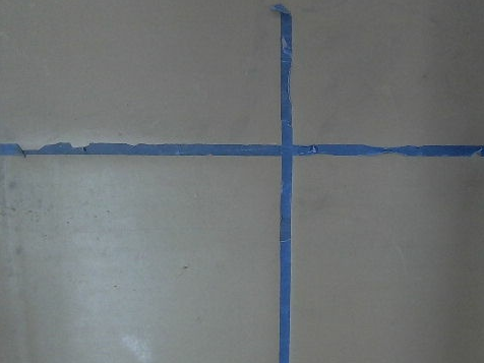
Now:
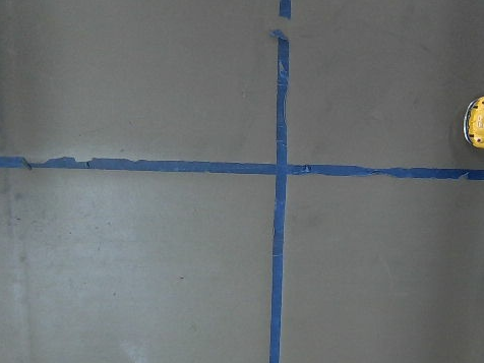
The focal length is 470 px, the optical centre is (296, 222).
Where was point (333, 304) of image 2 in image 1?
[343, 291]
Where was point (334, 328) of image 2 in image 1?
[345, 317]
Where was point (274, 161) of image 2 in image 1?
[279, 141]
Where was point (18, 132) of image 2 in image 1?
[12, 118]
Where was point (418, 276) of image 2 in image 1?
[432, 259]
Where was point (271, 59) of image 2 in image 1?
[274, 35]
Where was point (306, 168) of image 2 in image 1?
[313, 148]
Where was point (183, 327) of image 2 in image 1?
[188, 320]
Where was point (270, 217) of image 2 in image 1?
[277, 200]
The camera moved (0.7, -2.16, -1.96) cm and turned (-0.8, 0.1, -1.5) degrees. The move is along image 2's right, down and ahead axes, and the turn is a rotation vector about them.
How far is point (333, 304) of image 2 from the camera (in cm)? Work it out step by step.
Match in image 1: (343, 291)
Lens distortion: small
With the camera's turn undone = (343, 291) rotated by (0.8, -0.1, 1.5) degrees = (340, 285)
Parallax in y = 285 - 304 = -19 px
Pixels from centre = 285 - 222 = 63 px
Depth = (focal length · move down - pixels from centre · move ahead) / parallax = (470 · (-2.16) - 63 · (-1.96)) / (-19) = (-1015.2 - (-123.48)) / (-19) = -891.72 / (-19) = 46.9 cm
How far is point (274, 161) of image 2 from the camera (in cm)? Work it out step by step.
Match in image 1: (279, 141)
Lens distortion: small
With the camera's turn undone = (279, 141) rotated by (0.8, -0.1, 1.5) degrees = (280, 134)
Parallax in y = 134 - 161 = -27 px
Pixels from centre = 134 - 222 = -88 px
Depth = (focal length · move down - pixels from centre · move ahead) / parallax = (470 · (-2.16) - (-88) · (-1.96)) / (-27) = (-1015.2 - 172.48) / (-27) = -1187.68 / (-27) = 44.0 cm
